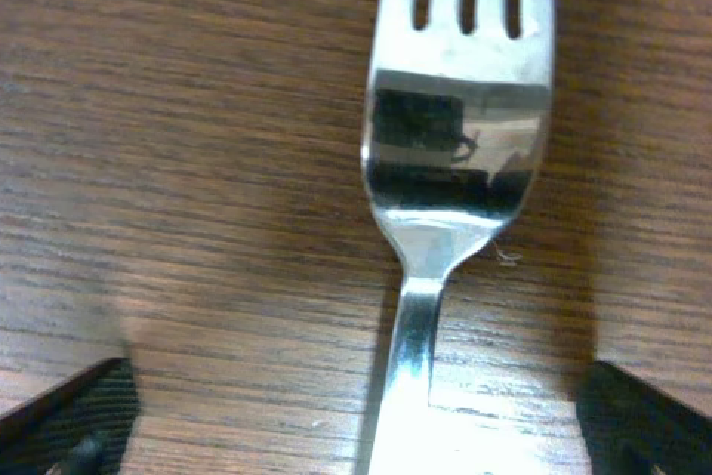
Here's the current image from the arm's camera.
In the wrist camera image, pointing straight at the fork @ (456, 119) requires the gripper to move up.
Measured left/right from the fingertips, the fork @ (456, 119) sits 0.015m to the right.
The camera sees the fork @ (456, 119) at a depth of 0.068m.
